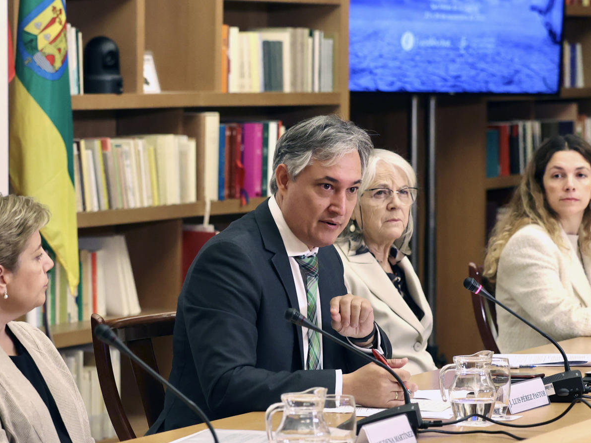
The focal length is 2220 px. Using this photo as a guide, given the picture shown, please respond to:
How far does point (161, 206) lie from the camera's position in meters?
8.09

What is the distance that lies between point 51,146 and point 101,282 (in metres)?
1.21

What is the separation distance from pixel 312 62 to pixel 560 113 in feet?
12.0

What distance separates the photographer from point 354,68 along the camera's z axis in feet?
31.1

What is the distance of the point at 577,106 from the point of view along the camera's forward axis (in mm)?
12654

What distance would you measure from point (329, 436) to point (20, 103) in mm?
3715

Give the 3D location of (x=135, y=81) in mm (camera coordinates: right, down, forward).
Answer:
(-566, -497, 7885)

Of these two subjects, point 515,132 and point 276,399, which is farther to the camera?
point 515,132

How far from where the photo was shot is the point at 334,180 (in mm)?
4771

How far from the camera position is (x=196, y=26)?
329 inches

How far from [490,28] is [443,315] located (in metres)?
1.90

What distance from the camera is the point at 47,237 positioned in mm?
6942

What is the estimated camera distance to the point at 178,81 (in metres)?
8.52

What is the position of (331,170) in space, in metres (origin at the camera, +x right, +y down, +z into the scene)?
(0.08, -0.11, 4.77)

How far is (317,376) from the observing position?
164 inches

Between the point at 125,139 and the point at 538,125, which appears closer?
the point at 125,139

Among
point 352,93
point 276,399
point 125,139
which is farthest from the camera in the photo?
point 352,93

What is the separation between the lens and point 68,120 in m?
7.00

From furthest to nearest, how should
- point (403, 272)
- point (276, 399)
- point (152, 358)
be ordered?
1. point (403, 272)
2. point (152, 358)
3. point (276, 399)

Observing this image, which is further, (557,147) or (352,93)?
(352,93)

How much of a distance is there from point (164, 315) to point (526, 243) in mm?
1800

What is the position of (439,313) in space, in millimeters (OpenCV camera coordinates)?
(764, 491, 11797)

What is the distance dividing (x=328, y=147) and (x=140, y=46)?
320 centimetres
